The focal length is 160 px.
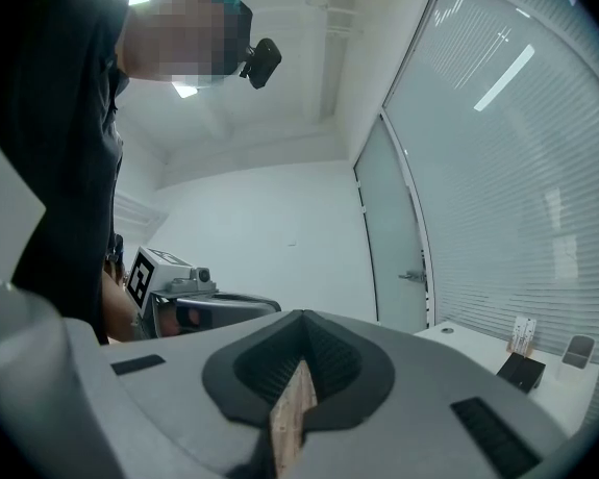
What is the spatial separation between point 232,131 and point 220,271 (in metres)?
2.196

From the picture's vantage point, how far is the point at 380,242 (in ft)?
4.651

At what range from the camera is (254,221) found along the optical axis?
6.297 ft

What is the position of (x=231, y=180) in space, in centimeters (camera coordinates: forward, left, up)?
(201.3, 94.9, 81.3)

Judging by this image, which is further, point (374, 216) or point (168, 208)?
point (168, 208)

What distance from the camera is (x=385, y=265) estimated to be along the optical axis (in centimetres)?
135.1

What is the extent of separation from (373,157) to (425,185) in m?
0.699

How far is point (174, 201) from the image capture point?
213.6 cm

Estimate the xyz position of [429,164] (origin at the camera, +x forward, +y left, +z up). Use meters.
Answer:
(0.683, -0.744, 0.422)

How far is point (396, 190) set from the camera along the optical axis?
3.424ft

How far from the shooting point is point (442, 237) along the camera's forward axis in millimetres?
692

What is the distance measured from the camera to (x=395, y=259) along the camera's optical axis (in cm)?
118.5

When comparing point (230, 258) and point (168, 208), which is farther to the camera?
point (168, 208)

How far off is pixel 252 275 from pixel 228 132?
226.5 centimetres

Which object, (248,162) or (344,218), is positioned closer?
(344,218)

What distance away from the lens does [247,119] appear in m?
2.067

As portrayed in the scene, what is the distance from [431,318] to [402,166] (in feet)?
3.354

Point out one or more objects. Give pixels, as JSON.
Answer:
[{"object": "telephone", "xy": [520, 372]}]
